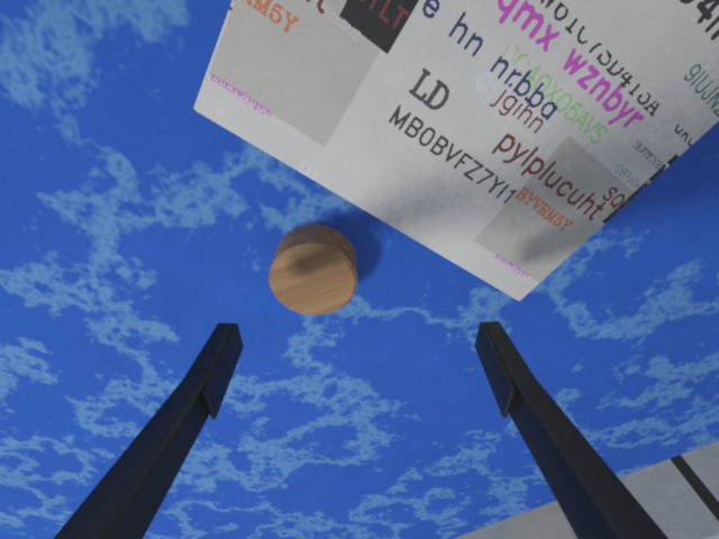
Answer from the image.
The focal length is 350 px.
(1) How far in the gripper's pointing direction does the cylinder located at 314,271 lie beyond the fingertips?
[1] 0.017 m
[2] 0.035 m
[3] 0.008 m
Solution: [2] 0.035 m
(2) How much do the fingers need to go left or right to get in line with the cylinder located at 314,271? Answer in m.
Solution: Left by 0.019 m.
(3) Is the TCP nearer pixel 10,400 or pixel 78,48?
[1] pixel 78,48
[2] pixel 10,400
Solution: [1] pixel 78,48
